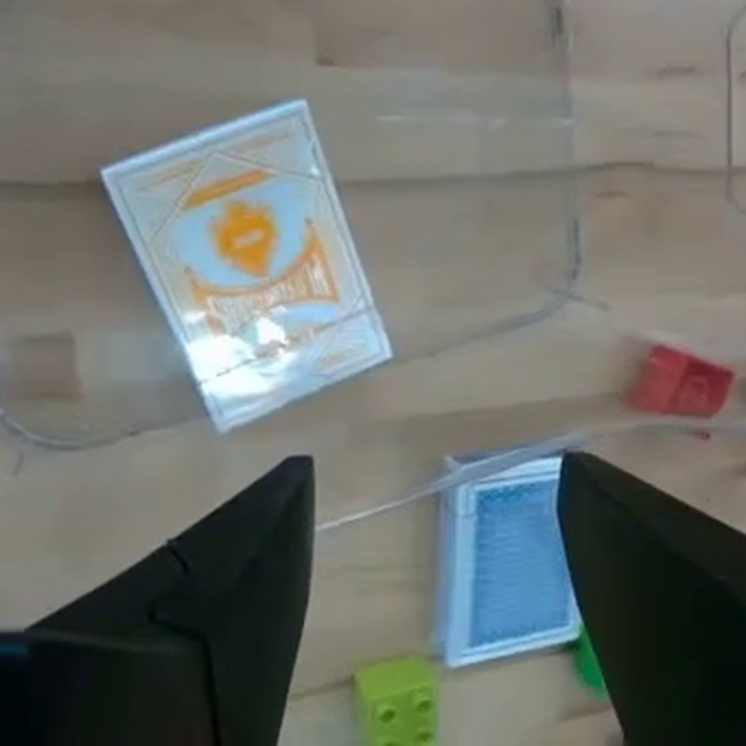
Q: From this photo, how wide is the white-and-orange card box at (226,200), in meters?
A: 0.064 m.
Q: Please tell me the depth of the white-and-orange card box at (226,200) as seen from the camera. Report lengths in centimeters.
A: 21.9 cm.
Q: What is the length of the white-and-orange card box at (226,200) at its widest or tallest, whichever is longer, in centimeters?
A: 9.0 cm.
